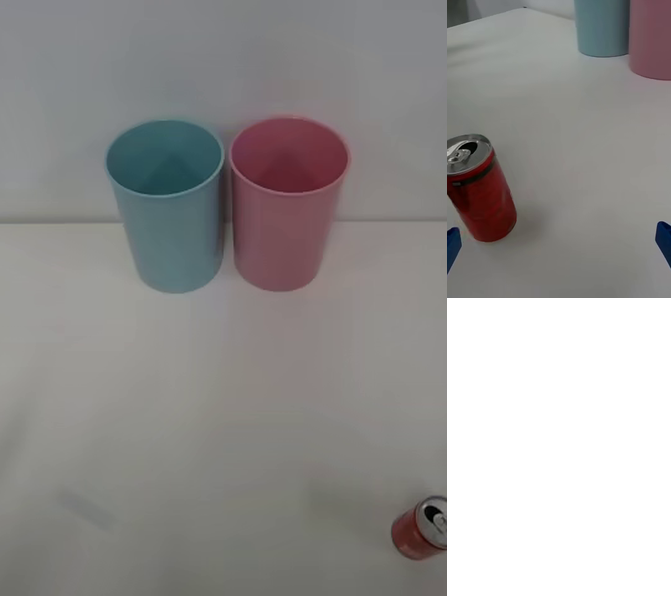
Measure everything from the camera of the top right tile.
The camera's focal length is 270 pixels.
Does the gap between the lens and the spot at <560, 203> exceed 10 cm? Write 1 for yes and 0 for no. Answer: 1
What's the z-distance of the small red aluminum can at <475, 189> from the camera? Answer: 21.3 cm
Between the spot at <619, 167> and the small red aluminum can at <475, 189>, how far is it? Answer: 18.2 cm
